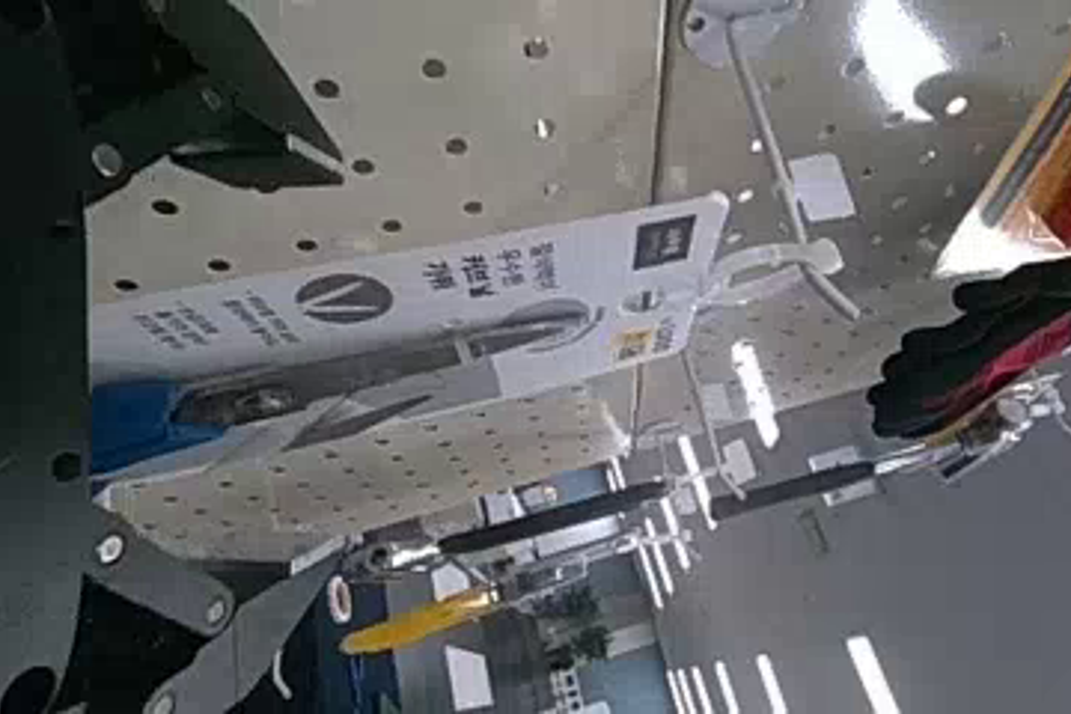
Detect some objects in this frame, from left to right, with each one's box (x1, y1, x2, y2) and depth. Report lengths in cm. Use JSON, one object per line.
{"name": "yellow handled tool", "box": [339, 586, 500, 654], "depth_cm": 42.1}
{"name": "black handled tool", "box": [437, 482, 669, 556], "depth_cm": 30.3}

